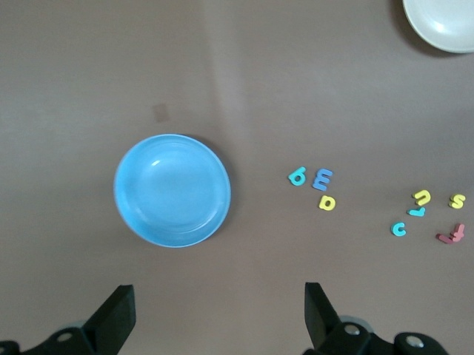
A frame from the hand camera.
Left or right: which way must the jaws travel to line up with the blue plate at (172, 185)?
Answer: left
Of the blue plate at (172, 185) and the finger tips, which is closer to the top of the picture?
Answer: the blue plate at (172, 185)
